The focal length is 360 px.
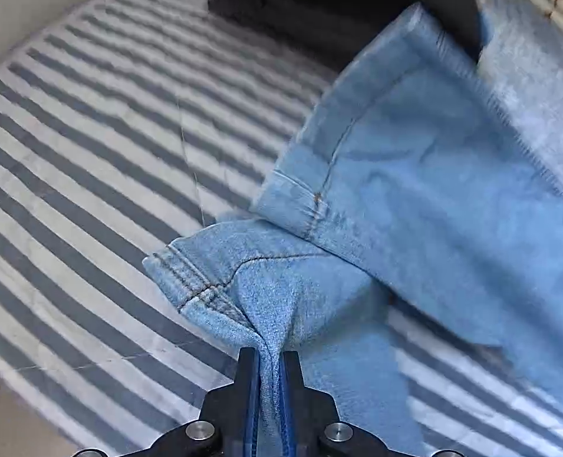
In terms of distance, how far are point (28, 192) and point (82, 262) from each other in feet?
0.251

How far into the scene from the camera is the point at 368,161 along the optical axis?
23.7cm

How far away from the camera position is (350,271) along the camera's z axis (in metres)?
0.199

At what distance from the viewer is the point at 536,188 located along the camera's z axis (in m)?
0.285

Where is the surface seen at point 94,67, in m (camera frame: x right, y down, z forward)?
(-0.169, -0.153, 0.280)

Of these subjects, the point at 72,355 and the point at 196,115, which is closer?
the point at 72,355

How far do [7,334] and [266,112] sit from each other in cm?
25.8

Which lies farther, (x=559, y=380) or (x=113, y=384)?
(x=559, y=380)

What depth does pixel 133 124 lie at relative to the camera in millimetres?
262

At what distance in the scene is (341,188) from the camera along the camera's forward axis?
0.218 meters

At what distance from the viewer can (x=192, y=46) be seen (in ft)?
1.042

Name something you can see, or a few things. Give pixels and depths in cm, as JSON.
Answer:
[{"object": "bed", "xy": [43, 192], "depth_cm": 21.9}]

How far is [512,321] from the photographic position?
0.738 ft

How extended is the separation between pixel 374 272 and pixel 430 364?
74 mm

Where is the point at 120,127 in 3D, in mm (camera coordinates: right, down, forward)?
(-125, -82, 257)

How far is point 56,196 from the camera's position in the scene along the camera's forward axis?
0.724ft

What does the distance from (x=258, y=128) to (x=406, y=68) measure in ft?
0.411
